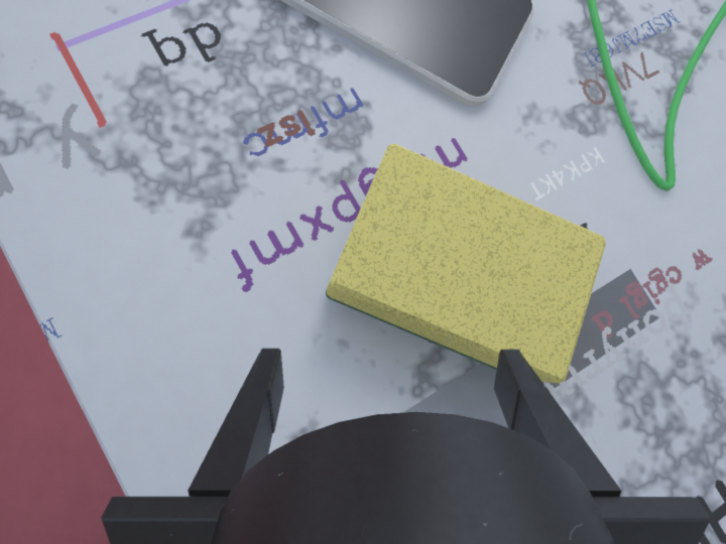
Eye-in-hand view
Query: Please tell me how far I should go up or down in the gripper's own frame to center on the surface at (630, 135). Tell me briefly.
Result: 4.9 cm up in the wrist view.
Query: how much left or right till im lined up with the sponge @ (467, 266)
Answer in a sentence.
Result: That's 3.5 cm to the right.
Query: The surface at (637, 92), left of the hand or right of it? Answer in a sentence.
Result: The answer is right.
